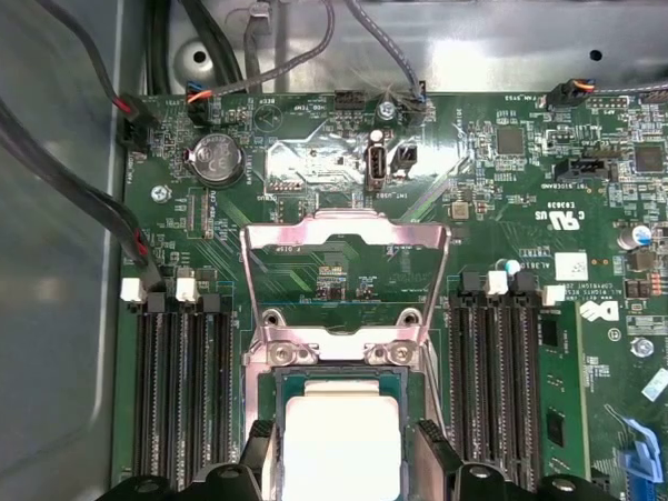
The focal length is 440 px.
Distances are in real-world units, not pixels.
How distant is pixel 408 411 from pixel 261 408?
57mm

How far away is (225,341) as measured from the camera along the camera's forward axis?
17.3cm

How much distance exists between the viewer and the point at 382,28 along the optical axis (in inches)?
8.13

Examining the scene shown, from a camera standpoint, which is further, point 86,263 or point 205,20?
point 205,20

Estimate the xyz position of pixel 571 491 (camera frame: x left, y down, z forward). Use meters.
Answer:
(-0.051, 0.051, 0.094)

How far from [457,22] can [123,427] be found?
229mm

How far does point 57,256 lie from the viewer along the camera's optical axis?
0.141 metres

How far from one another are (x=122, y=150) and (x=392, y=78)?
123mm

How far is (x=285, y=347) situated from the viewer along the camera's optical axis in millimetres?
169

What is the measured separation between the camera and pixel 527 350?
0.563ft

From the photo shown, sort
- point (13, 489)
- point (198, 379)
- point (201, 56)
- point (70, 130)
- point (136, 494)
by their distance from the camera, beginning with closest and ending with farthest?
point (136, 494) < point (13, 489) < point (70, 130) < point (198, 379) < point (201, 56)

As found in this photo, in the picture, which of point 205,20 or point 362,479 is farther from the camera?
point 205,20

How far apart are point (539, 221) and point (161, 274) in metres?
0.152

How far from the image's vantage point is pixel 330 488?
0.529 ft

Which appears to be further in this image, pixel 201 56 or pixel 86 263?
pixel 201 56

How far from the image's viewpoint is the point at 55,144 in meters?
0.141

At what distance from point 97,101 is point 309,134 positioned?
3.30 inches

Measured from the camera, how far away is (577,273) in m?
0.180

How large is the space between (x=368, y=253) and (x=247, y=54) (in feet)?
0.368

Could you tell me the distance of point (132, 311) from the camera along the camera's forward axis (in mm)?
166

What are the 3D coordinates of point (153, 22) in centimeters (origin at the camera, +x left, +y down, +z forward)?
(8.6, -10.8, 20.6)

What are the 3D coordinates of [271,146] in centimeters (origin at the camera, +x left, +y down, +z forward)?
(2.6, -4.4, 18.5)

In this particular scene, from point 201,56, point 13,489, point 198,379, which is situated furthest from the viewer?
point 201,56
